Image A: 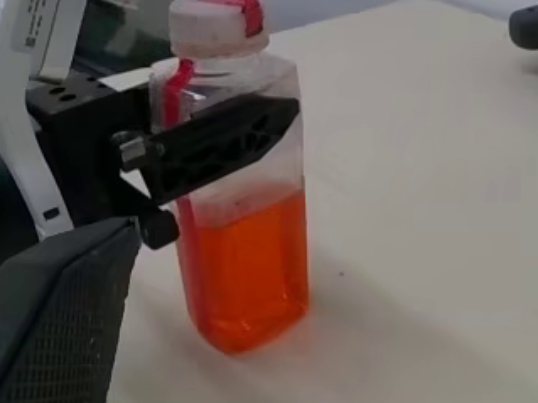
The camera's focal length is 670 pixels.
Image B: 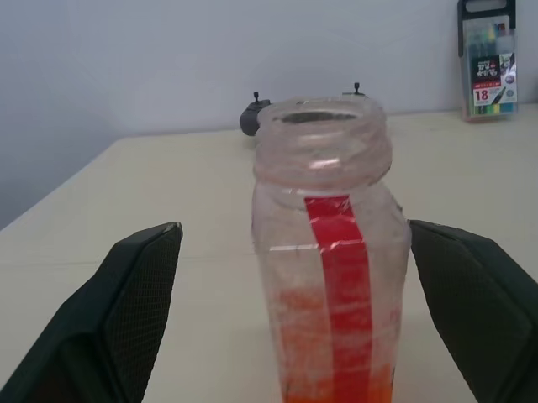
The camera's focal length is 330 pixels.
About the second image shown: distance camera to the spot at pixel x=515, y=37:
55.5cm
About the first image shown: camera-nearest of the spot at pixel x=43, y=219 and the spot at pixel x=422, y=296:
The spot at pixel x=43, y=219
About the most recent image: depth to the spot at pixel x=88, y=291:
6.3cm
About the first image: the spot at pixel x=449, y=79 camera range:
60.6cm
